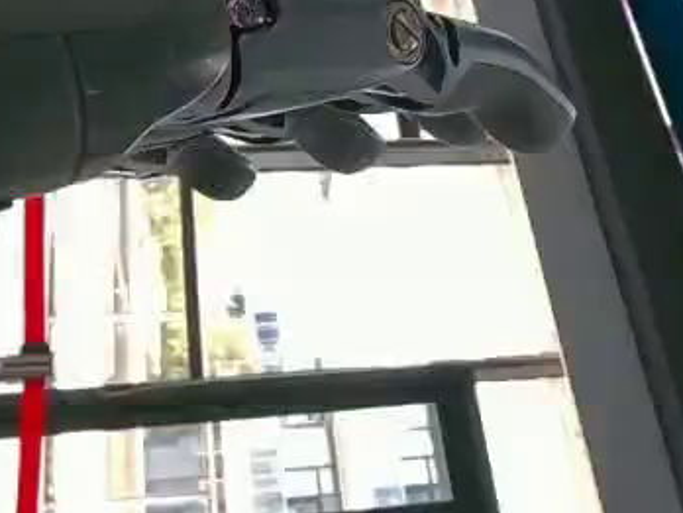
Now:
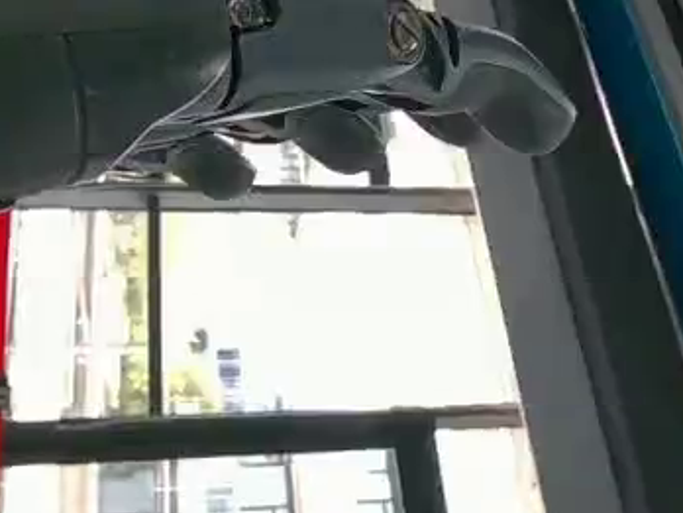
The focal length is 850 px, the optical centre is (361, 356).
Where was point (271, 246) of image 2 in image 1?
[303, 211]
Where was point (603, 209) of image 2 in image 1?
[639, 150]
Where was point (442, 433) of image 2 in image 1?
[482, 386]
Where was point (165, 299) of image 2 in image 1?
[200, 267]
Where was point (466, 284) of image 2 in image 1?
[501, 234]
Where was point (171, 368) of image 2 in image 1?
[210, 333]
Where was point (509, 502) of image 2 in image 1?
[552, 452]
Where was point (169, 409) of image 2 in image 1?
[210, 373]
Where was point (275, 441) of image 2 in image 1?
[316, 400]
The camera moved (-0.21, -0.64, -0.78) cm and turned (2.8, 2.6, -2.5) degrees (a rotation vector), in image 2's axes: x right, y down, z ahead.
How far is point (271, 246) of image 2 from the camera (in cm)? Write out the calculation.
Match in image 1: (303, 211)
Lens distortion: small
Without the rotation = (303, 211) rotated by (-2.8, -2.6, 2.5) degrees = (270, 250)
Disparity in y = 250 - 246 = 4 px, too small to triangulate
Depth by eye ≈ 390.1 cm
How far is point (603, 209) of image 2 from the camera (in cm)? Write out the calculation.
Match in image 1: (639, 150)
Lens distortion: small
Without the rotation = (639, 150) rotated by (-2.8, -2.6, 2.5) degrees = (602, 207)
Disparity in y = 207 - 209 = -2 px, too small to triangulate
Depth by eye ≈ 365.1 cm
